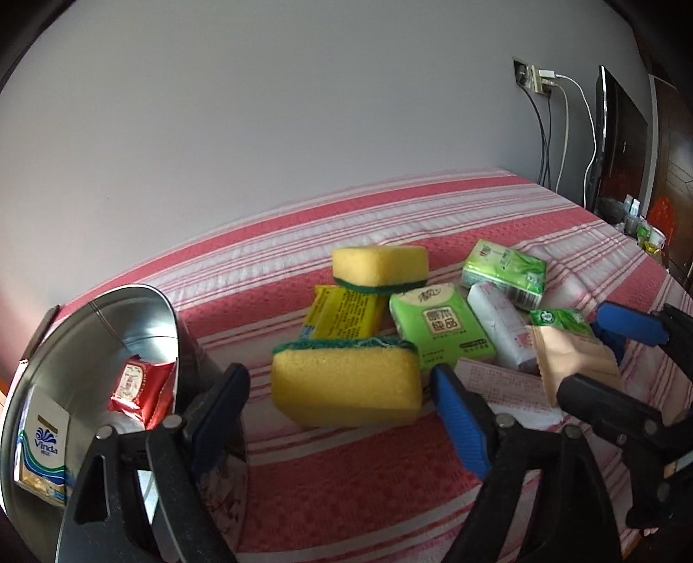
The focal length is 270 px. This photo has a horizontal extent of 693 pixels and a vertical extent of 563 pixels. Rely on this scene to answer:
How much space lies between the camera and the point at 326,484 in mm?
110

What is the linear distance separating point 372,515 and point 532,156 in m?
0.786

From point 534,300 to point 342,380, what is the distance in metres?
0.158

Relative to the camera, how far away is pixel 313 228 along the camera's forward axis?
32.9cm

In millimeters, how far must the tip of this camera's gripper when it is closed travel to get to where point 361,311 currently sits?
54

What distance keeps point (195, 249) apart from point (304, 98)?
0.279 metres

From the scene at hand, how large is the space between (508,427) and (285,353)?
91 mm

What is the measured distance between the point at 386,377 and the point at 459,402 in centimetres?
3.0

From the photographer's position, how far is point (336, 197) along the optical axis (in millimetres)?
402

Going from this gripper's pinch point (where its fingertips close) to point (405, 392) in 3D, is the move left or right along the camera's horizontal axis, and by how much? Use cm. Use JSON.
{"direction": "right", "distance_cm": 2.6}

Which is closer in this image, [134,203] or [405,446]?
[405,446]

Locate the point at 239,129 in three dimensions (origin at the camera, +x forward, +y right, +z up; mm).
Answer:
(311, -145, 244)

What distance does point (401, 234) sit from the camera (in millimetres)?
285

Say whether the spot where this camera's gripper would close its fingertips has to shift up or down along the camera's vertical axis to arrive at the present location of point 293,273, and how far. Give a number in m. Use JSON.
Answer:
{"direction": "up", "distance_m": 0.058}

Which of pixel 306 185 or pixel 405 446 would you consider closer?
pixel 405 446

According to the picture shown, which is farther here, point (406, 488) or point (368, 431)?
point (368, 431)

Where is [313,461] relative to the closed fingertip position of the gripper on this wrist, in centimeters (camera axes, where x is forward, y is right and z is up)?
(-0.9, -1.3, -5.3)

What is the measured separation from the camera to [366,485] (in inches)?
4.23

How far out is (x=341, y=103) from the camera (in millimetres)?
330

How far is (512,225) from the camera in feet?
0.899

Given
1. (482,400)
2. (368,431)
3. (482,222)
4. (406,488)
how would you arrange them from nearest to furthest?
(482,400)
(406,488)
(368,431)
(482,222)

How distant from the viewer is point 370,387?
0.100 m

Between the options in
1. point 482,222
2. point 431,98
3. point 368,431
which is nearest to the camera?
point 368,431

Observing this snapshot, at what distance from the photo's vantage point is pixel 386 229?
0.979ft

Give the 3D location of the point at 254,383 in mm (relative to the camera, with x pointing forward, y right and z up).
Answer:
(166, -57, -58)

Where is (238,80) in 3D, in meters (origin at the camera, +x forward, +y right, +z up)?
(0.261, -0.142, 0.306)

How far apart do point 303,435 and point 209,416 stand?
2.97 inches
